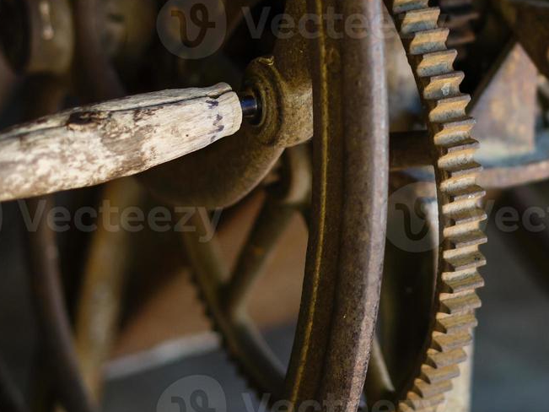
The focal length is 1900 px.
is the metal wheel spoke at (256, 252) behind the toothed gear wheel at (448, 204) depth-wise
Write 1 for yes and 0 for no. 1
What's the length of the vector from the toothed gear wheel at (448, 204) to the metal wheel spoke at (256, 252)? I'd say 16.3 cm.
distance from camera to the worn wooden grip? Depth: 75.7 cm.
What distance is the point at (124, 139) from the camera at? Depth: 76.3 cm.
